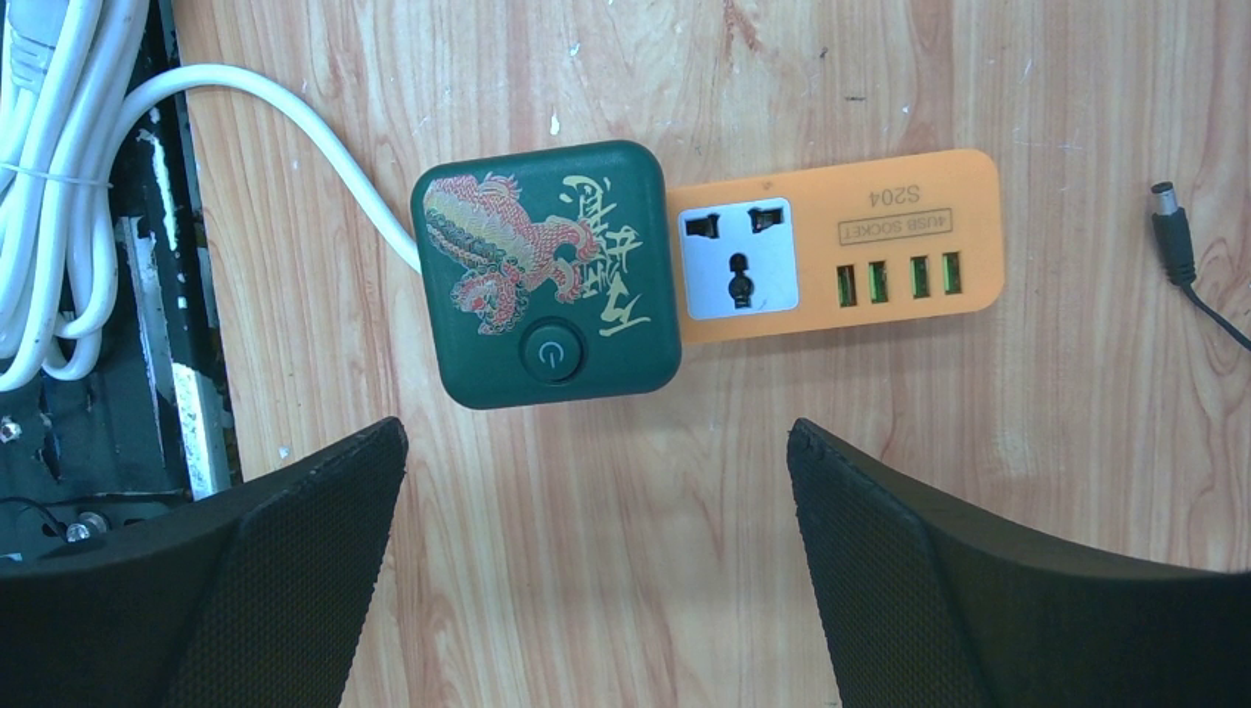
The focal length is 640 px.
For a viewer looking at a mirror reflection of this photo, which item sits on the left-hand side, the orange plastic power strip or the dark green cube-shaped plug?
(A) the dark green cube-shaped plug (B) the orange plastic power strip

B

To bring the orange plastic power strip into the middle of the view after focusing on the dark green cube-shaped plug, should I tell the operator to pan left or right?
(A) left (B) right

B

